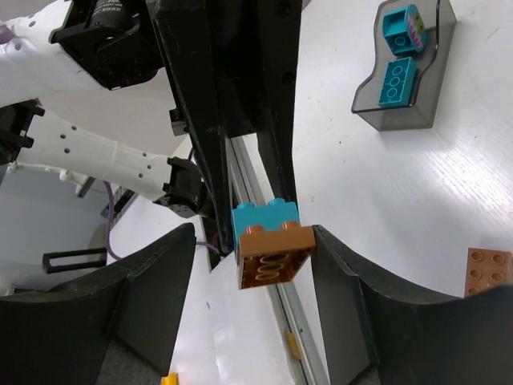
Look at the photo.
how far ahead of the gripper tips is the grey box at pixel [393, 118] along its axis
Report lengths in cm.
22.7 centimetres along the approach axis.
If I wanted my jaws lined up with the grey box at pixel [393, 118], how far would I slide sideways in cm?
Around 15.9 centimetres right.
